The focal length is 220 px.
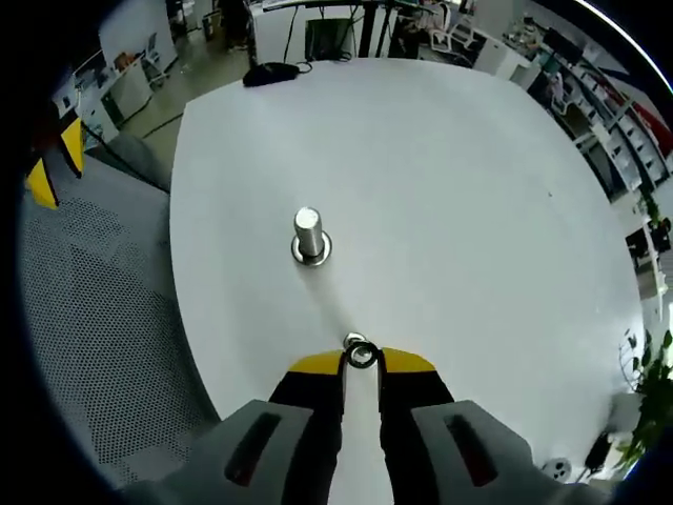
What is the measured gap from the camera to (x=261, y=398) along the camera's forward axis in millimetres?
157

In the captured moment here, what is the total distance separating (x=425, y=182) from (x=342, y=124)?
0.472ft

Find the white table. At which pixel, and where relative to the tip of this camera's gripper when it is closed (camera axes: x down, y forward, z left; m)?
(473,210), offset (-0.108, 0.122, -0.144)

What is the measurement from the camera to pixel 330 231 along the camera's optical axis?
8.61 inches

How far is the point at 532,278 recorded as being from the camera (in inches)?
8.94

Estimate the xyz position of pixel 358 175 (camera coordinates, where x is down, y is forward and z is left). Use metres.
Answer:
(-0.090, 0.247, -0.007)

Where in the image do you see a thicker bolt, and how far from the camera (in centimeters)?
[309,235], 15.6 centimeters

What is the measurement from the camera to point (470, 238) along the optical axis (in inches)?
9.24

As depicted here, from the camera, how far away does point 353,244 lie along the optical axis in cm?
21.7

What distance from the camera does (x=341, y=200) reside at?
0.23 m

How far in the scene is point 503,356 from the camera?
0.19 meters

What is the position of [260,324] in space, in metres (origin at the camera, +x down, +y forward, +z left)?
(0.065, 0.181, 0.083)

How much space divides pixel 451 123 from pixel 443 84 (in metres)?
0.19

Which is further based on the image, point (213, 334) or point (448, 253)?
point (448, 253)

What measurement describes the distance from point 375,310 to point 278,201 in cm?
15.1

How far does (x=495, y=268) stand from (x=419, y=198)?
0.414 feet

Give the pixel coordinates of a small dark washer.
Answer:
(362, 356)

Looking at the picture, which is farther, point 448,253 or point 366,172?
point 366,172

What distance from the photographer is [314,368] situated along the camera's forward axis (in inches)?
3.29

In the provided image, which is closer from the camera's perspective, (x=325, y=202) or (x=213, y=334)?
(x=213, y=334)
